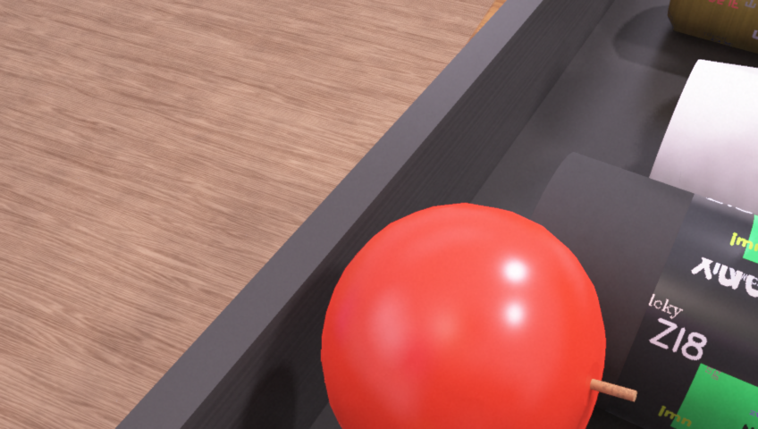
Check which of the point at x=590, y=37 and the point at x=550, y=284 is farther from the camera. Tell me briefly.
The point at x=590, y=37, by depth.
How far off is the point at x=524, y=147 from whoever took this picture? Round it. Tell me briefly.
37 cm from the camera.
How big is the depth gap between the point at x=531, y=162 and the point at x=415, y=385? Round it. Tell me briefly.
By about 19 cm.
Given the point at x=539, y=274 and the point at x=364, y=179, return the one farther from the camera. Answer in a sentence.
The point at x=364, y=179 is farther.
